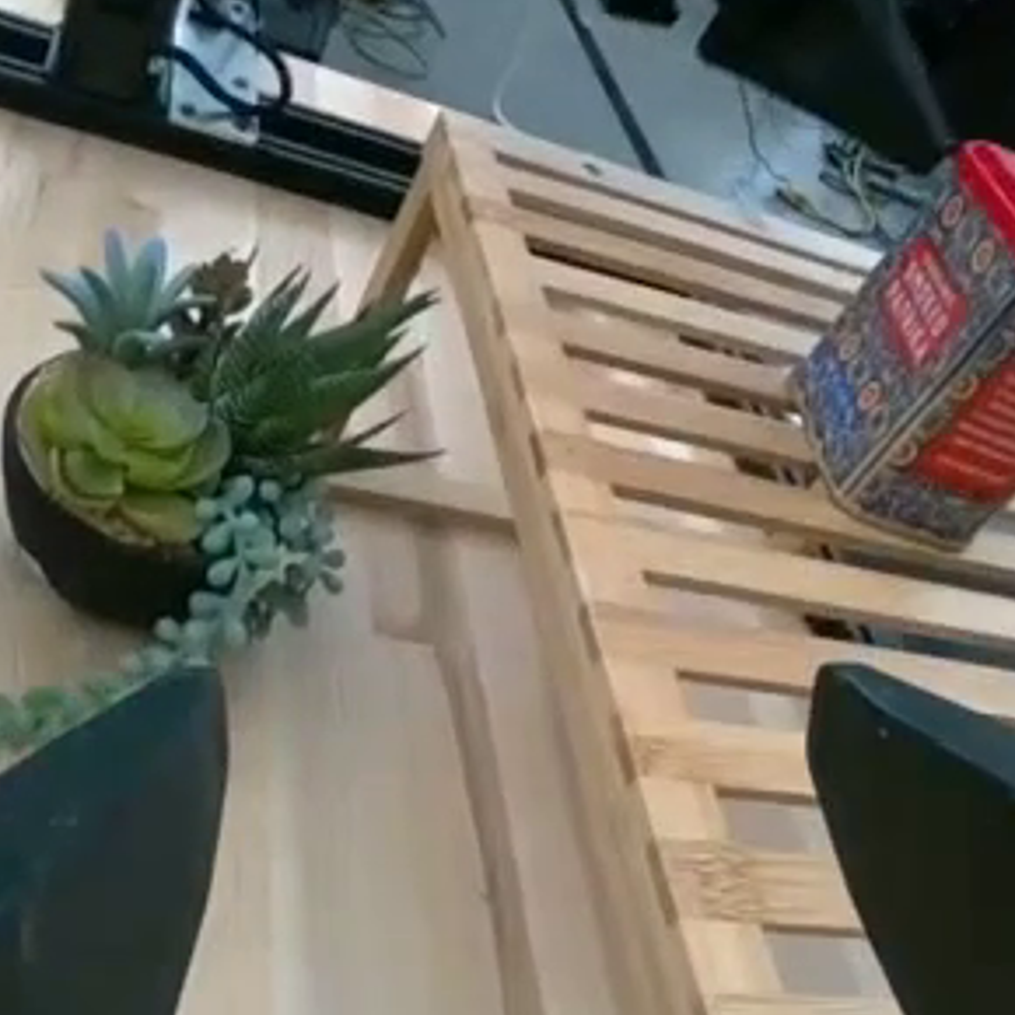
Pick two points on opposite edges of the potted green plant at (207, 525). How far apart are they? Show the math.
Physical size ≈ 10.9 cm
Opposite edges: (6, 477), (340, 557)
Size in pixels = √((340 − 6)² + (557 − 477)²) = 343 px
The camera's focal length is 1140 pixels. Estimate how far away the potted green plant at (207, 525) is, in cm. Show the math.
Distance from the camera = focal length × physical size ÷ size in pixels = 1140 × 10.9 ÷ 343 = 36.2 cm
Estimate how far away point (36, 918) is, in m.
0.065
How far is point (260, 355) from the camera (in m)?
0.364
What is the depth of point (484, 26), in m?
3.289
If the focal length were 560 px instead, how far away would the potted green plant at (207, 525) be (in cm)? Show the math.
Distance from the camera = focal length × physical size ÷ size in pixels = 560 × 10.9 ÷ 343 = 17.8 cm
